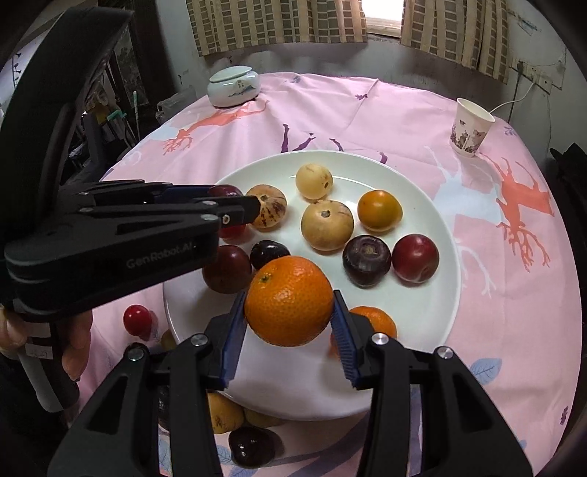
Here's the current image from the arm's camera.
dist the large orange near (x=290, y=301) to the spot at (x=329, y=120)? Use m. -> 0.359 m
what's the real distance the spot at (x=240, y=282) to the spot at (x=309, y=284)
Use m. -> 0.083 m
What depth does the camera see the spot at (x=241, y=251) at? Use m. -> 0.176 m
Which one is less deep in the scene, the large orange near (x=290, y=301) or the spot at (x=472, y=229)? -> the large orange near (x=290, y=301)
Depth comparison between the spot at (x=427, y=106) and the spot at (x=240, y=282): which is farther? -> the spot at (x=427, y=106)
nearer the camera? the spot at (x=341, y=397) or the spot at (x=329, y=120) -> the spot at (x=341, y=397)
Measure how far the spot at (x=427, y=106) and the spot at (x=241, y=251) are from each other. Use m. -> 0.497 m
